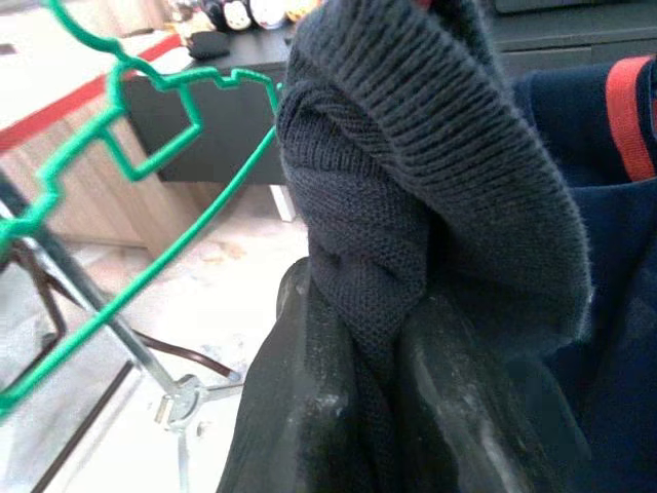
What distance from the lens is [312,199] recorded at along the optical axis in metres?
0.07

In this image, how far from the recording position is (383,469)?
63mm

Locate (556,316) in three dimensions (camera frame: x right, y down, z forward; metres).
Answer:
(0.042, 0.013, 0.077)

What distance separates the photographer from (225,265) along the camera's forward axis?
1233 mm

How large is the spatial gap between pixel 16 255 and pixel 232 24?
2.571 feet

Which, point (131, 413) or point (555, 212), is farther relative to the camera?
point (131, 413)

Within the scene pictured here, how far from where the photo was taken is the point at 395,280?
65mm

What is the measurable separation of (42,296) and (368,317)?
99.4cm

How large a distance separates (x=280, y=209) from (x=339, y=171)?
1227 mm

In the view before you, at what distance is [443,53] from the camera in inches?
2.16

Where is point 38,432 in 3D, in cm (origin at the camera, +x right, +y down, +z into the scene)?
(-64.8, 40.8, 90.0)

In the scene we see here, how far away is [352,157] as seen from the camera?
2.55 inches

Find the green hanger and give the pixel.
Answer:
(155,154)

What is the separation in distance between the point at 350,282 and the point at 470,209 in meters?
0.02

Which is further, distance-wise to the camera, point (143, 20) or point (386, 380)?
point (143, 20)

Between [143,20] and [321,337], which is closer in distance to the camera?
[321,337]

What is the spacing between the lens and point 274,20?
1087 mm

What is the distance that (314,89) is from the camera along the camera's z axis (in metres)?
0.06

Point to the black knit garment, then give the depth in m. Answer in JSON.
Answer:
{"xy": [411, 185], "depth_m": 0.063}
